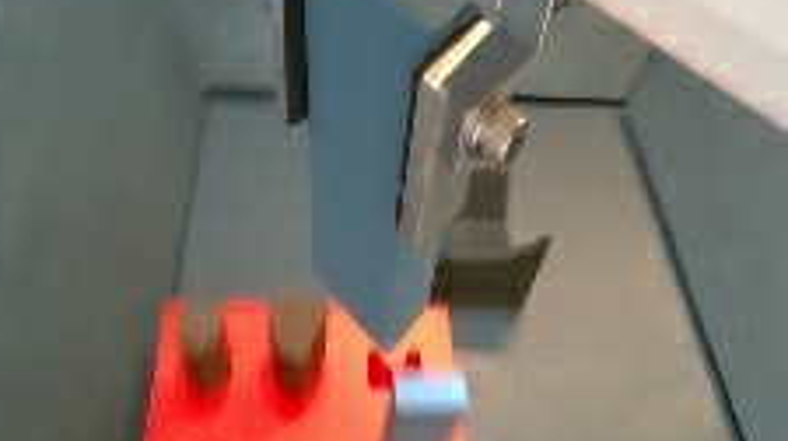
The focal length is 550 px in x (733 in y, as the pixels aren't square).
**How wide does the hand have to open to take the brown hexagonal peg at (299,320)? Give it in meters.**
0.037 meters

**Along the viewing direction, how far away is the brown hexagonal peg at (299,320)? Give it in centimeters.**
38.1 centimeters

